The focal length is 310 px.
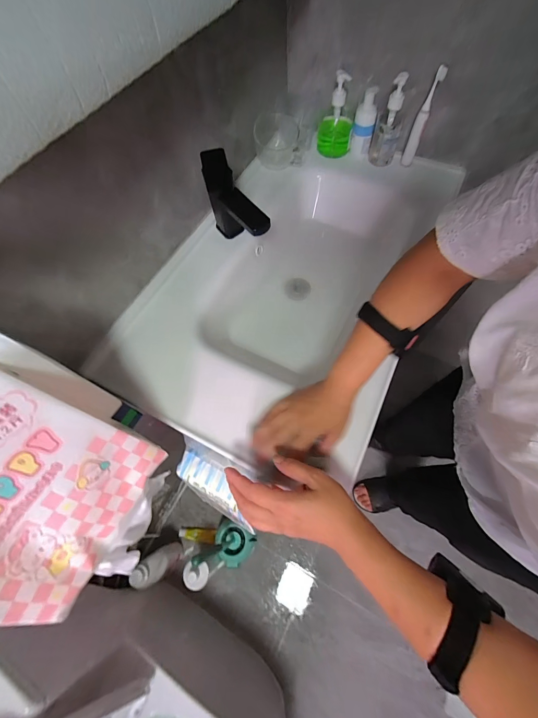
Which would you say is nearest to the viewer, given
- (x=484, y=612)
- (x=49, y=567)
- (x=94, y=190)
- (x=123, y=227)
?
(x=484, y=612)

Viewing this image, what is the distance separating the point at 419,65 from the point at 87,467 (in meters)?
0.905

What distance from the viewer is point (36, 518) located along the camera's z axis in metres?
0.356

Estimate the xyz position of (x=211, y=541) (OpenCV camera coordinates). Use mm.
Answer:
(-205, 650, 1199)

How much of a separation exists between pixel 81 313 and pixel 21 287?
0.321ft

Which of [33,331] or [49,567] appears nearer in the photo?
[49,567]

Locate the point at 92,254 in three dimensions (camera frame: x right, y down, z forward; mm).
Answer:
(-260, -159, 458)

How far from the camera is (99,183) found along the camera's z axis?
421mm

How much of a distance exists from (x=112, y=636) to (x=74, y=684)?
15.4cm

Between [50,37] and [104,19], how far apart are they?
2.12 inches

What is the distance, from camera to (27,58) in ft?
0.685

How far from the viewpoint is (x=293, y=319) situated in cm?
70.1

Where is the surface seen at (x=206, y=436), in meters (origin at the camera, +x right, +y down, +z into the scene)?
(-0.093, 0.113, 0.487)

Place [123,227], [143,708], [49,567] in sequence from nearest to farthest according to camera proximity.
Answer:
1. [49,567]
2. [123,227]
3. [143,708]

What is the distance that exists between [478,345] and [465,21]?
0.662 metres

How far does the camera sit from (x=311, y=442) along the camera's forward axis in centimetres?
44.4

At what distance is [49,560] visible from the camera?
0.372 metres

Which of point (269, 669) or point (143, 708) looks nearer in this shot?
point (143, 708)

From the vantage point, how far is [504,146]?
0.610 m

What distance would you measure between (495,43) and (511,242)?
55.7cm

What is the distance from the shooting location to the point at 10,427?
32.3 centimetres

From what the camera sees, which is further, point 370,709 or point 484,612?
point 370,709

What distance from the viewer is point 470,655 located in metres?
0.271
